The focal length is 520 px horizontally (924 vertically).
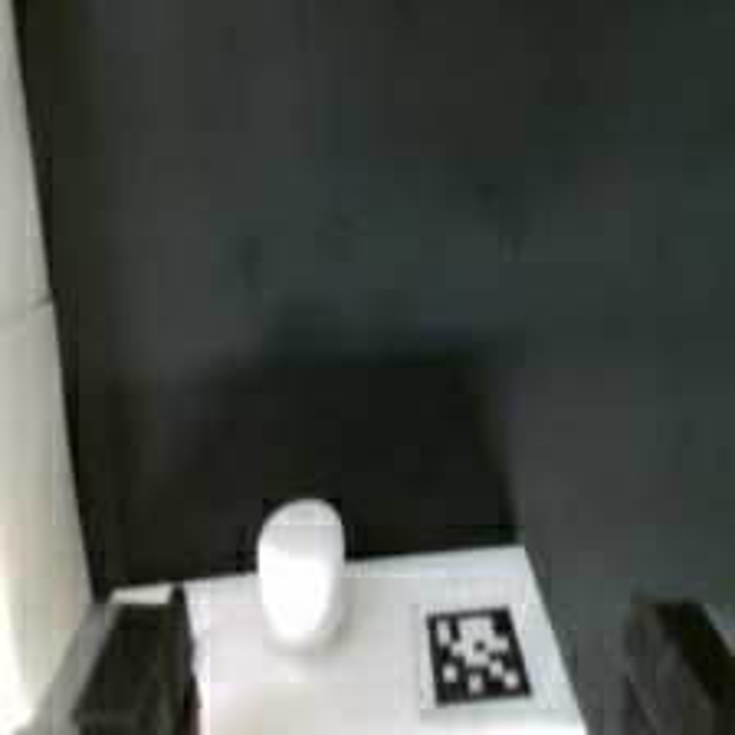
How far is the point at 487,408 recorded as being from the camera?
0.137 metres

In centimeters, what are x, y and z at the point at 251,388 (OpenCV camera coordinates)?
(-3.2, 0.4, 13.7)

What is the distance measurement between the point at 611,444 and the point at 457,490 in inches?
1.64

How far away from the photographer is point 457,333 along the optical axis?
13.4 cm

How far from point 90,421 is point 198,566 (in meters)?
0.036

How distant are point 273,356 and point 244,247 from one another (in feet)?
0.057

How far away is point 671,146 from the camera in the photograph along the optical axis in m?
0.127

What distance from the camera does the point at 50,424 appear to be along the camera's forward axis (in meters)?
0.132

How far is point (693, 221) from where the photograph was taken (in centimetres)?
13.0

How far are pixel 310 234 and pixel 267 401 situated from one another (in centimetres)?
2.8

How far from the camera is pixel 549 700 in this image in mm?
110

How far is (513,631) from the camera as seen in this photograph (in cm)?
12.3

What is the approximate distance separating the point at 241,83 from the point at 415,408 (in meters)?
0.063

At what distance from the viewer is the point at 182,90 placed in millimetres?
125

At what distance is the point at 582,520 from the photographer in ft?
0.468

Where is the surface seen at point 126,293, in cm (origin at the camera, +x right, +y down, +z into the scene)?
(-6.3, -1.0, 13.3)

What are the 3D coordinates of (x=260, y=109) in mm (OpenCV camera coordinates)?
(-27, -34, 126)
